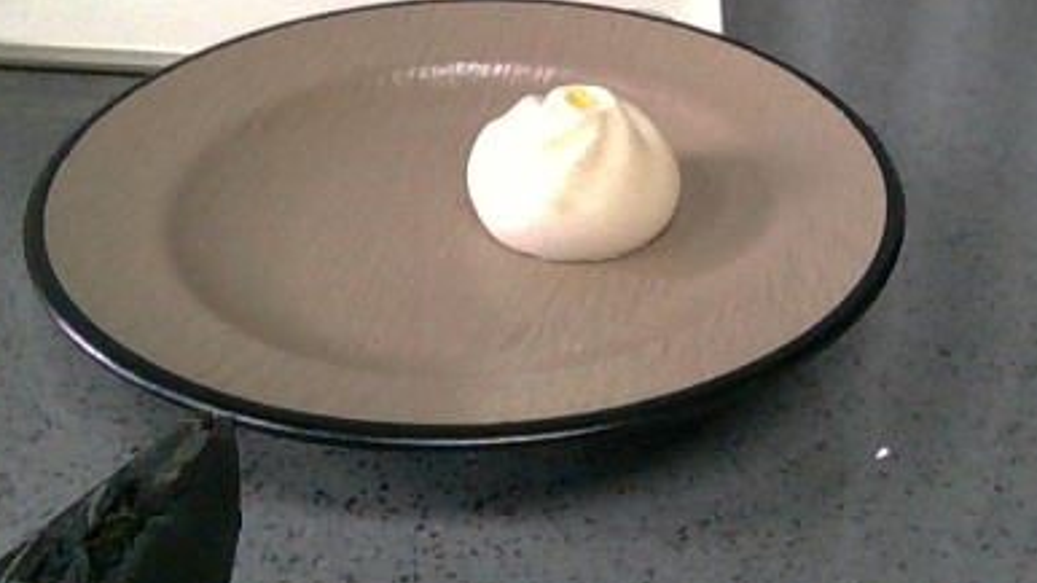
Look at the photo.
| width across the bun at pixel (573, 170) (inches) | 2.1 |
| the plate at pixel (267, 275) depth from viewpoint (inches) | 11.0 |
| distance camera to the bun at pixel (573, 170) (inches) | 10.8 |
